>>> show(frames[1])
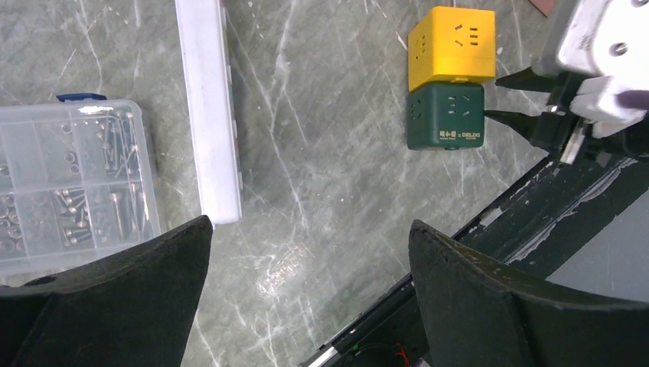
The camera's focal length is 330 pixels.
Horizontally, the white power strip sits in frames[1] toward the left.
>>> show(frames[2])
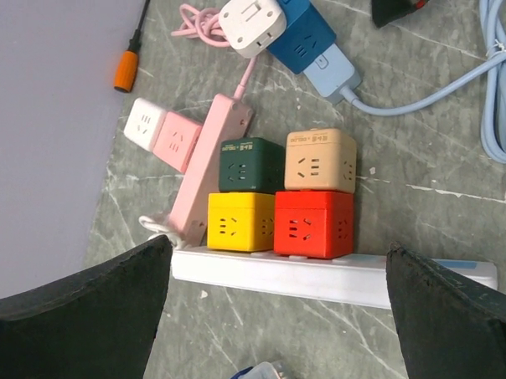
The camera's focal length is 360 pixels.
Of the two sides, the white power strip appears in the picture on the right.
